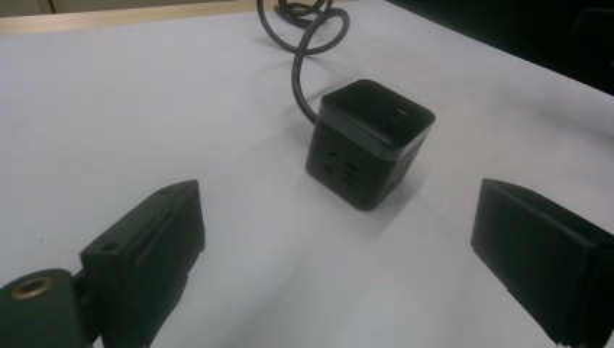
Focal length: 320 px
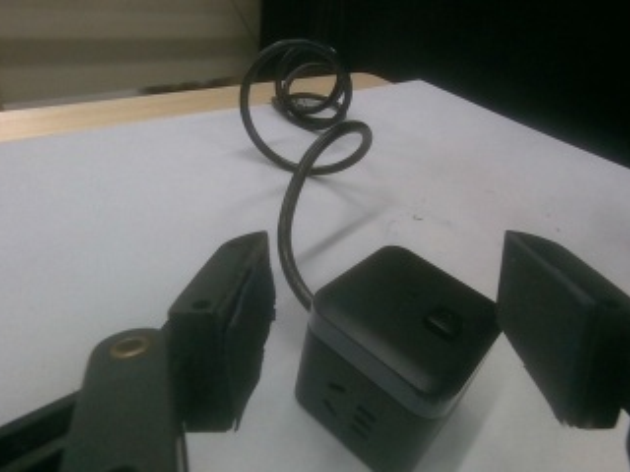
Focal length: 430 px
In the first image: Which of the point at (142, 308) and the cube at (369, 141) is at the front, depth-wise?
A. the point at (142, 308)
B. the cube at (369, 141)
A
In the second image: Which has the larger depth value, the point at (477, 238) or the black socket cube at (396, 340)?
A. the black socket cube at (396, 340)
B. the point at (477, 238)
B
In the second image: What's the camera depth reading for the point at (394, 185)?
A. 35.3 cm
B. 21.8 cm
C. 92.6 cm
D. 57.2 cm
A
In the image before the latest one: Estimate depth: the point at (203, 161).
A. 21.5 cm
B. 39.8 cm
A
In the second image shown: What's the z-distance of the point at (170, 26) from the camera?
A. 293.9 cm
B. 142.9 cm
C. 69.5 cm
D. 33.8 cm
B
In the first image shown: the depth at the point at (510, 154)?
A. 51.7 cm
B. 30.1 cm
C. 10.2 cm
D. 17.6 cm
B
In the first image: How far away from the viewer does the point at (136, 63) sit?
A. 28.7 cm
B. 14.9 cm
A
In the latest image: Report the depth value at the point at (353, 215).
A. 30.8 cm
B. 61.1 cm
A
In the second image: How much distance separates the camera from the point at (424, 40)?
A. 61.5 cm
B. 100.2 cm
B
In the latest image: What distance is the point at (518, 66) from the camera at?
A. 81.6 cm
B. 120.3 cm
A
